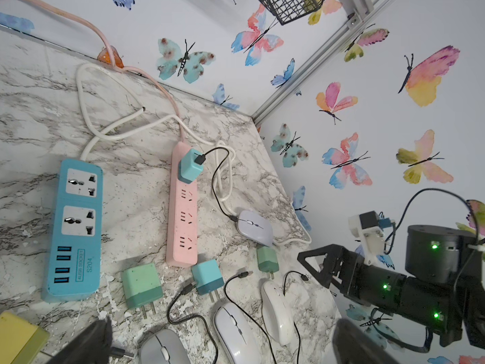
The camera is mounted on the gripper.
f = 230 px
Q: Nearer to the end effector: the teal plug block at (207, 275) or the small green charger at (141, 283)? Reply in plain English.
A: The small green charger is nearest.
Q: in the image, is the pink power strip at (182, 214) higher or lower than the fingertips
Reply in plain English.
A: In the image, the pink power strip at (182, 214) appears higher than the fingertips.
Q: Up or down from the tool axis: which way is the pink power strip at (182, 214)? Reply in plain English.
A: To aim directly at the pink power strip at (182, 214), the end effector must shift, in its own frame, down.
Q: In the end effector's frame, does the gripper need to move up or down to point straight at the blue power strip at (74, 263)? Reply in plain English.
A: In the gripper's own frame, pointing straight at the blue power strip at (74, 263) requires the gripper to move down.
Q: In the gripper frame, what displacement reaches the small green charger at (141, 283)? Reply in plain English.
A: It's 3.9 inches left, 5.3 inches down and 6.0 inches forward in the gripper's frame.
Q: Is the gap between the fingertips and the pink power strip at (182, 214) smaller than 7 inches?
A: No
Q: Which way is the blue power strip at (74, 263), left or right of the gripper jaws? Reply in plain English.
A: I'd say left.
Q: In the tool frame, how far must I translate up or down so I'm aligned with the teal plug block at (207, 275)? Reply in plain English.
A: For the arm to point straight at the teal plug block at (207, 275), its up/down shift in gripper coordinates is 7.0 inches down.
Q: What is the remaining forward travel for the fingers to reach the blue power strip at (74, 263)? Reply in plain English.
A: Estimated 5.1 inches.
